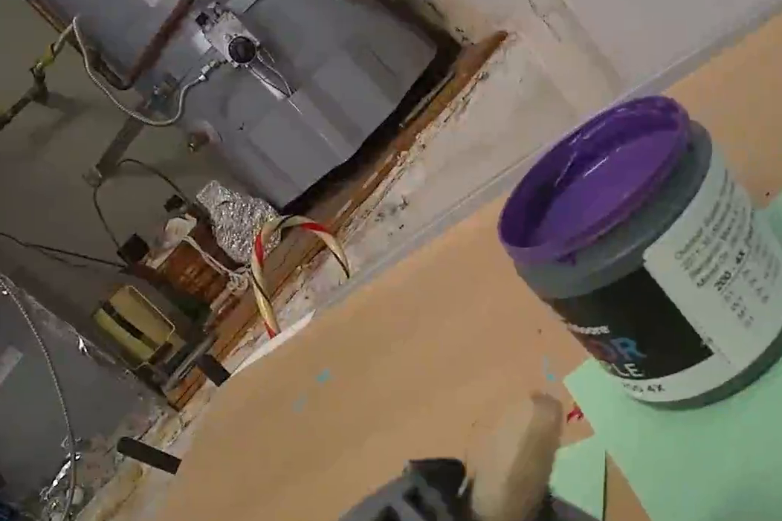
- How wide do my fingers need to spread to hold the paint jar located at (628, 224)? Tell me briefly.
- Around 6.5 cm across.
- What would the paint jar located at (628, 224) measure tip to tip? Tell me briefly.
- 10.3 cm, roughly.
- Where along the depth axis is the paint jar located at (628, 224), counting from the camera? Answer in a sentence.
- The depth is 19.4 cm.
